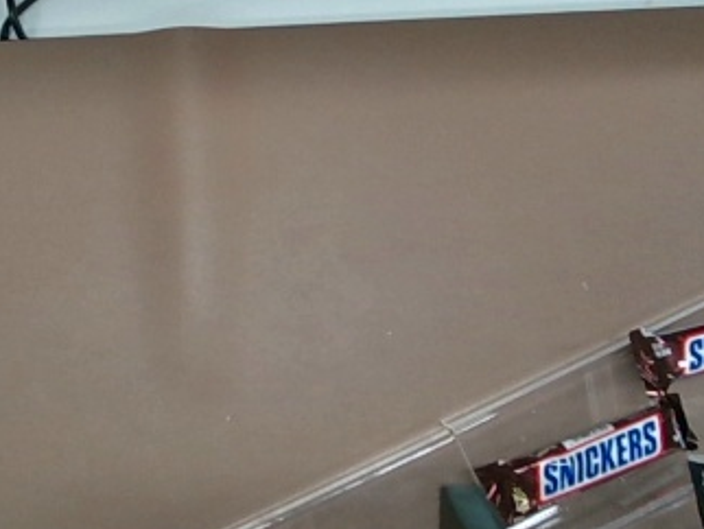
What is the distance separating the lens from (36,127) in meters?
0.610

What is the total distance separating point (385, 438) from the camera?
1.925 ft

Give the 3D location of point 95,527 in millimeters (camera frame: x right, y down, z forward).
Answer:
(-165, 169, 559)

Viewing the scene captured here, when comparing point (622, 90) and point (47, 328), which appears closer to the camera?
point (47, 328)

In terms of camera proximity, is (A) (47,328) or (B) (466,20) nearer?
(A) (47,328)

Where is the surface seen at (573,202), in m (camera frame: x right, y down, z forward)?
(0.156, -0.045, 0.635)

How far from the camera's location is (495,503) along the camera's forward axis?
0.542 meters

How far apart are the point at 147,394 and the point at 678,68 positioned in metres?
0.457

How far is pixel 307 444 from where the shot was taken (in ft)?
1.902

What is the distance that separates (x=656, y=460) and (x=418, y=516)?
149mm

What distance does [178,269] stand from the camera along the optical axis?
23.36 inches

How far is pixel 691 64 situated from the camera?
2.218 feet

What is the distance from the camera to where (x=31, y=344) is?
1.878 feet

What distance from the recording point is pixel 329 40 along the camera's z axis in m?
0.663

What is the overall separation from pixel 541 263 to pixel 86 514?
0.348m

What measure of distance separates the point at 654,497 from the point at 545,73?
305mm

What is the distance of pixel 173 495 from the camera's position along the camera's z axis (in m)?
0.566

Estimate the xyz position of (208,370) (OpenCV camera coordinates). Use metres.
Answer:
(-0.096, 0.071, 0.582)

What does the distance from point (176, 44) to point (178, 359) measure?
24.0 centimetres

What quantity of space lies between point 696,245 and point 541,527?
0.222 metres

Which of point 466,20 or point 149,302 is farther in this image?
point 466,20
